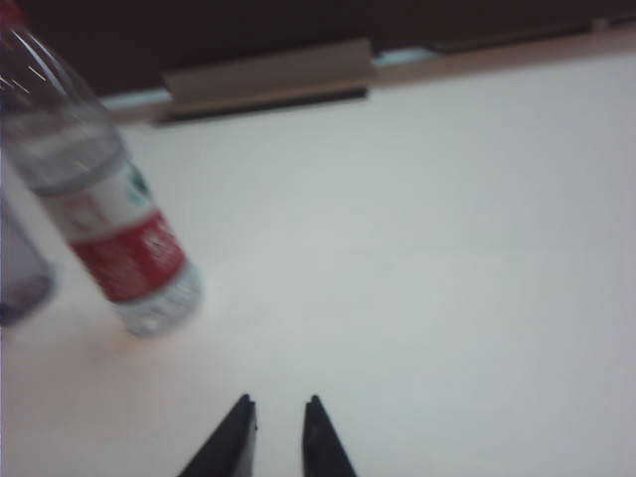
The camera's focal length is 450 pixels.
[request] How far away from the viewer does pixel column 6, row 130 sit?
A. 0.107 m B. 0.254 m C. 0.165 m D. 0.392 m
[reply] B
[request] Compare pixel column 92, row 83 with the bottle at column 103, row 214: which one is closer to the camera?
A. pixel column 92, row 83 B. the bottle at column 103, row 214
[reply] B
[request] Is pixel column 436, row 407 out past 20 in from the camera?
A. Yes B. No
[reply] B
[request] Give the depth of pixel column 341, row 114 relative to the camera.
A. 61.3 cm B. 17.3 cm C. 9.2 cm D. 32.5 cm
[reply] A
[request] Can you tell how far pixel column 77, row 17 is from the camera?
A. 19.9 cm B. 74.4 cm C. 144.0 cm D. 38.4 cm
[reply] B
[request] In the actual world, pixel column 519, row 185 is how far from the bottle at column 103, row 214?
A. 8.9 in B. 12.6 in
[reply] B
